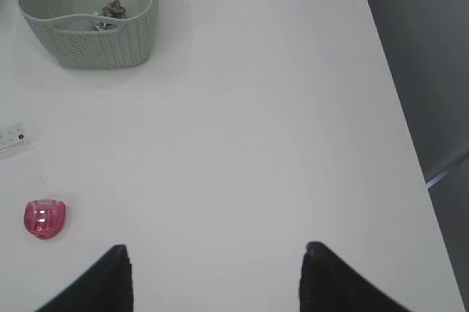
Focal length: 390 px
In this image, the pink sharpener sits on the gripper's left.
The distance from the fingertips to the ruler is 41cm.
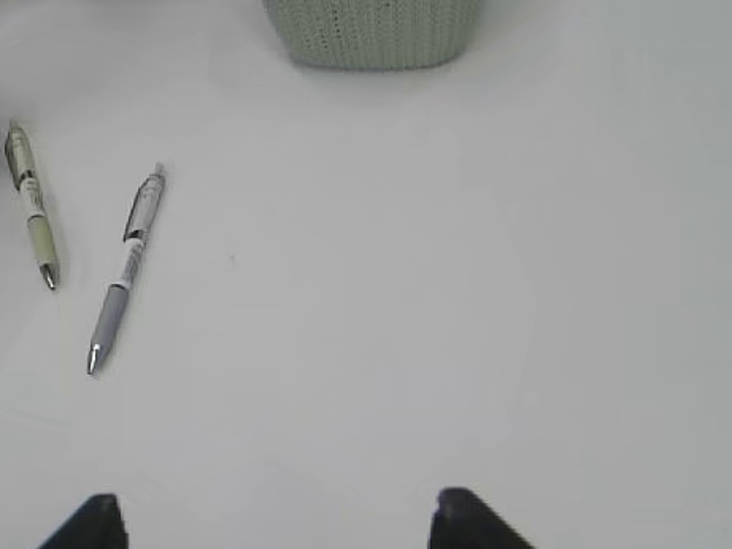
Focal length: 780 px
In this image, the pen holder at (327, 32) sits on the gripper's right.
